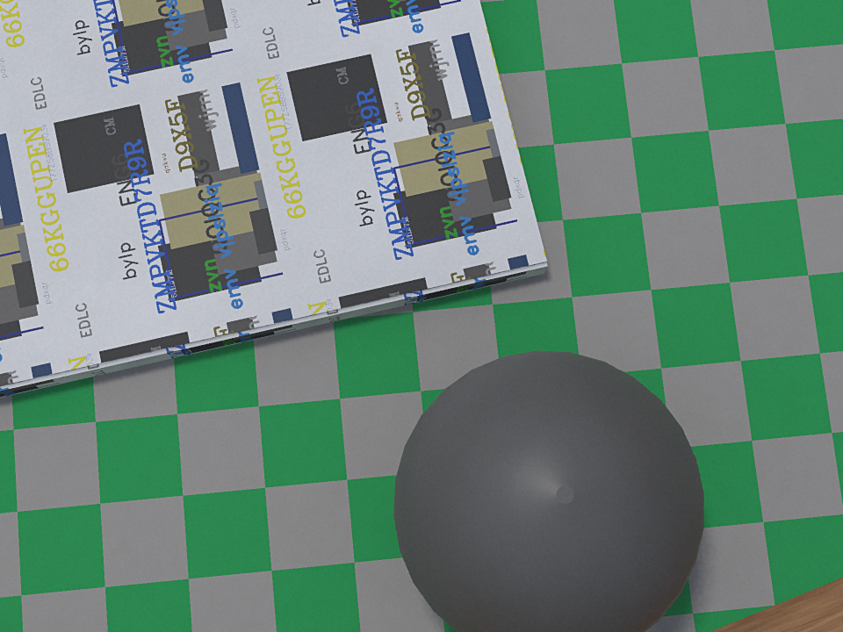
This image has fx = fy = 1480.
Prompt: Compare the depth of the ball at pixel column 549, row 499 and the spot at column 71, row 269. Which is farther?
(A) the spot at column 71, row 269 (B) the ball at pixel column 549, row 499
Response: A

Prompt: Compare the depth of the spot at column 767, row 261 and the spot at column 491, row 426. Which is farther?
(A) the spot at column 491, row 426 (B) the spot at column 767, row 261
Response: B

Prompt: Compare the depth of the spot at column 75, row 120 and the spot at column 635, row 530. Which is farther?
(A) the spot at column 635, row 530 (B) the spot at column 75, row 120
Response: B

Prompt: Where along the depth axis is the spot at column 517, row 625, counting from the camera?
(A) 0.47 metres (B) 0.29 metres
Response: B

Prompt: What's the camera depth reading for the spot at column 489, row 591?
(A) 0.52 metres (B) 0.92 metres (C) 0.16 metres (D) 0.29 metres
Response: D

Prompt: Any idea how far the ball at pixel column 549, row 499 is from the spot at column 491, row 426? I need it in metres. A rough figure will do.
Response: 0.02 metres.

